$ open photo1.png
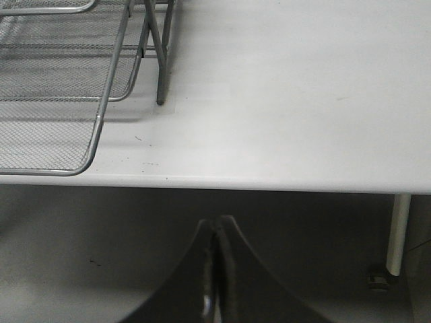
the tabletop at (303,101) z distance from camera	44 cm
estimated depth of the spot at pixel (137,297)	100 cm
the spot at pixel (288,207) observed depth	99 cm
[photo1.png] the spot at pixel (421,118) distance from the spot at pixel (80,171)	40 cm
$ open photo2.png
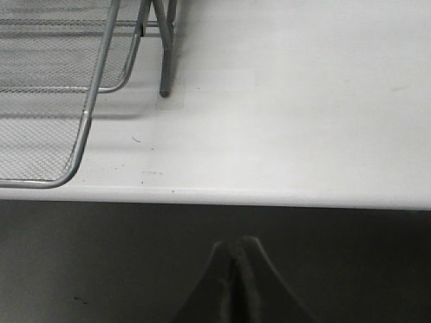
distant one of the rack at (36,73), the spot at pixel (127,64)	The rack at (36,73)
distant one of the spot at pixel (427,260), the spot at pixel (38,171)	The spot at pixel (427,260)
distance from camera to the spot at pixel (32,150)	45 cm
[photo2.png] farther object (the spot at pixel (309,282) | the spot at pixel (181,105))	The spot at pixel (309,282)
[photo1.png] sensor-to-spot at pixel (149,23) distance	42 cm
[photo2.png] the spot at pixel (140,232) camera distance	113 cm
